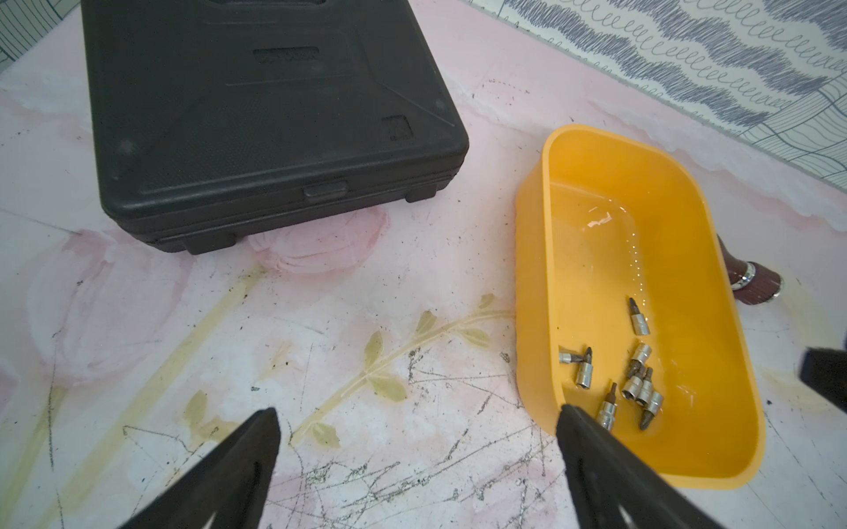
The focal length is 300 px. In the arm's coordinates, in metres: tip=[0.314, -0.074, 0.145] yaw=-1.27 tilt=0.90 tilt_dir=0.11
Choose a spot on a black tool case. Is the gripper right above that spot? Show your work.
Black tool case: pixel (275, 113)
Spot straight below the gripper: (376, 409)
Error right in the picture ≈ -0.081 m
Error up in the picture ≈ 0.163 m
Picture right, in the arm's axes = (cos(yaw), sin(yaw)) = (cos(-1.27), sin(-1.27)) = (0.296, -0.955)
Picture up, in the arm's axes = (-sin(yaw), cos(yaw)) = (0.955, 0.296)
Move = error right * picture right + error up * picture up = -0.081 * (0.296, -0.955) + 0.163 * (0.955, 0.296) = (0.132, 0.126) m
Goal = tip + move = (0.314, -0.074) + (0.132, 0.126) = (0.446, 0.052) m
Distance to move = sqrt(0.132^2 + 0.126^2) = 0.182 m
Lined up (within 0.02 m)? 0.182 >= 0.02, so no
